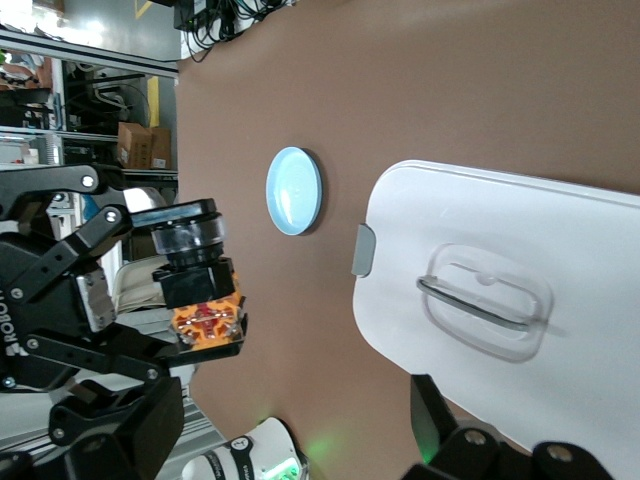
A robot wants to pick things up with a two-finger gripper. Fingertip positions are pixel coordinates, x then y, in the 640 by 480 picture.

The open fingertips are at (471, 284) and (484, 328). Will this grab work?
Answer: Yes

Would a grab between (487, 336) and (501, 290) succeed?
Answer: Yes

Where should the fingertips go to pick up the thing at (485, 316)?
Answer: [[469, 318], [476, 290]]

